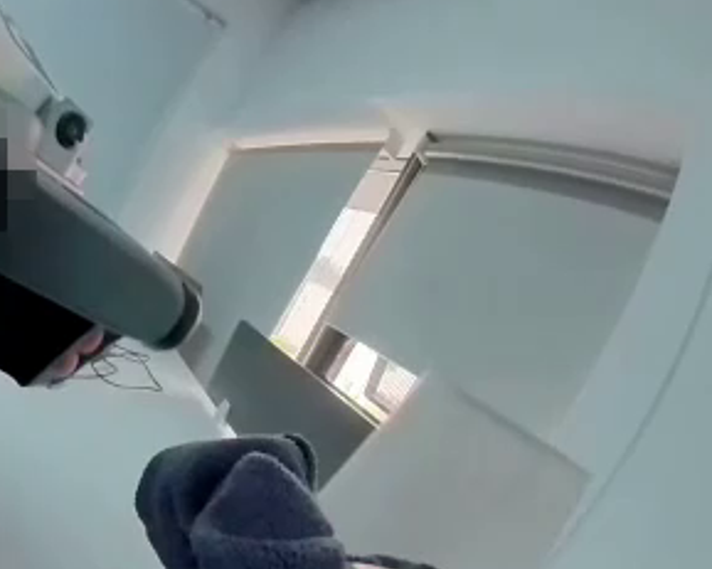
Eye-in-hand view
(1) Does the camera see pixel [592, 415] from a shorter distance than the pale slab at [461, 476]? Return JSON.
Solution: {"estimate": false}
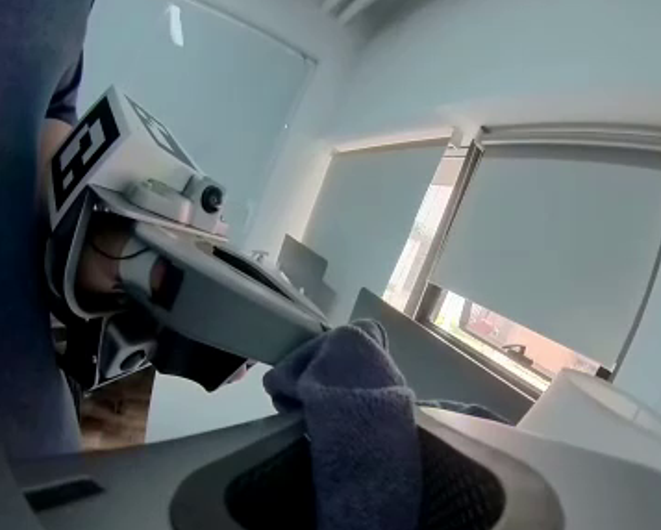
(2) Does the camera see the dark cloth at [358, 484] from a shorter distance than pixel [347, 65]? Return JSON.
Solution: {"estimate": true}
